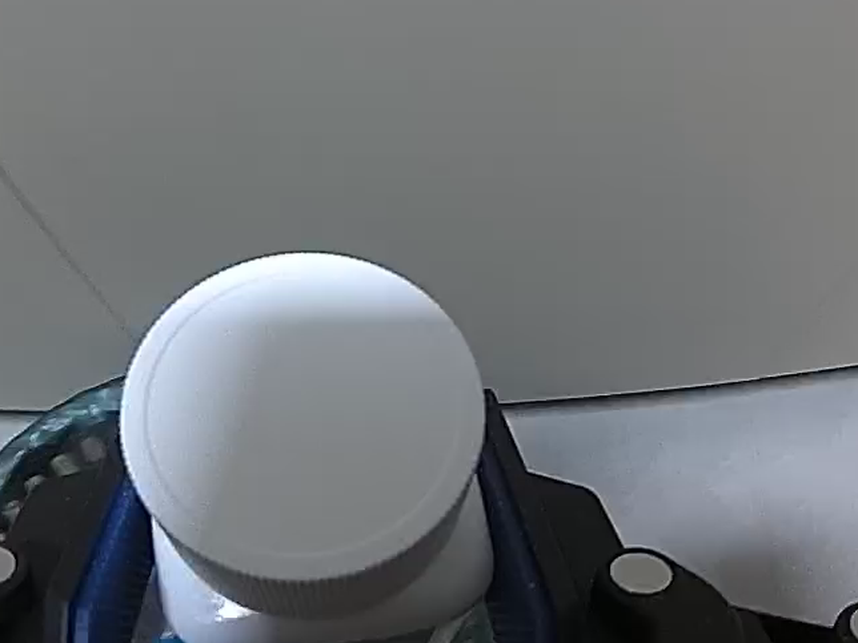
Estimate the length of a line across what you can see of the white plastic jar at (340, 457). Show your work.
Actual span ≈ 3.4 cm
Edges: (135, 487), (481, 437)
Apparent span = sqrt((481 - 135)^2 + (487 - 437)^2) = 350 px
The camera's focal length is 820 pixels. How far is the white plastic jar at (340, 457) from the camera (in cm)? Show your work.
Depth = focal length * actual span / apparent span = 820 * 3.4 / 350 = 8.0 cm
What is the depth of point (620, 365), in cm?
46.5
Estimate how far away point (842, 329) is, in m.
0.43
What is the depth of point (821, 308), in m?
0.40
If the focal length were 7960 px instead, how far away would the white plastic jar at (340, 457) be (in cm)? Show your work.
Depth = focal length * actual span / apparent span = 7960 * 3.4 / 350 = 77.3 cm
